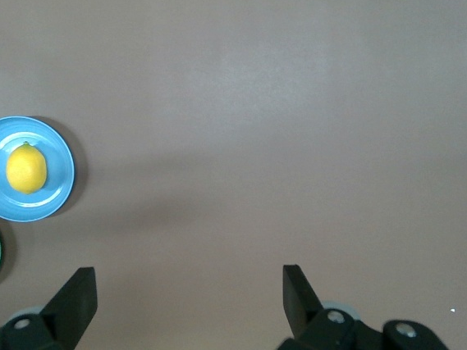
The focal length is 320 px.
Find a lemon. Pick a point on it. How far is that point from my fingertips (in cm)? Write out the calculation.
Where the fingertips would meet: at (190, 270), depth: about 16.4 cm
Lemon: at (26, 167), depth: about 54.5 cm
Ahead = object depth - fingertip depth = 54.5 - 16.4 = 38.1 cm
Right of the fingertips: about -30.8 cm
Down from the fingertips: about -3.7 cm
Total distance = sqrt(ahead^2 + right^2 + down^2) = sqrt(38.1^2 + (-30.8)^2 + (-3.7)^2) = 49.1 cm
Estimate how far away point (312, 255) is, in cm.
63.1
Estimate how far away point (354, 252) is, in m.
0.63
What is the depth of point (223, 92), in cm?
59.4
